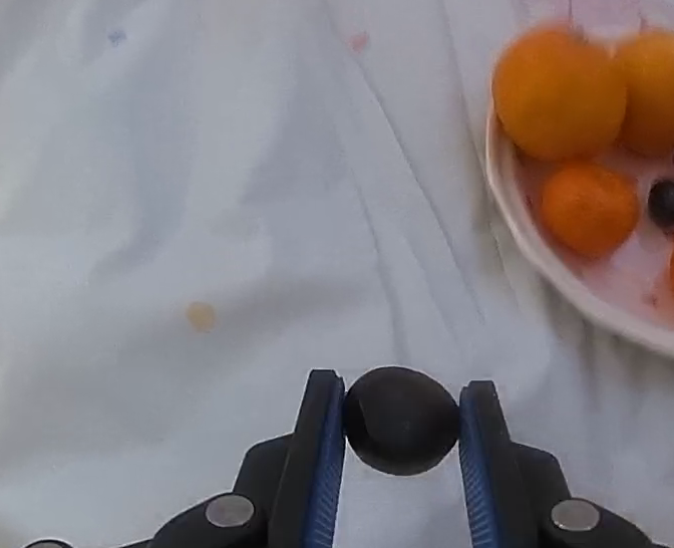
Q1. Estimate how far from the lens the surface at x=54, y=378 is. Report lengths in meters.
A1. 0.218 m

Q2. Determine whether the surface at x=347, y=312 is located at a distance greater than 0.4 m from the camera. Return a boolean.
A2. False

Q3. what depth is the surface at x=550, y=87 at
Report lengths in meters.
A3. 0.234 m

Q4. If I'm looking through this camera, how far away is the surface at x=512, y=15 (meters)?
A4. 0.323 m

Q5. Estimate the camera's range to the surface at x=60, y=213. Report lengths in meters.
A5. 0.252 m

Q6. Depth-wise, the surface at x=292, y=101 or the surface at x=653, y=501: which comes first?
A6. The surface at x=653, y=501

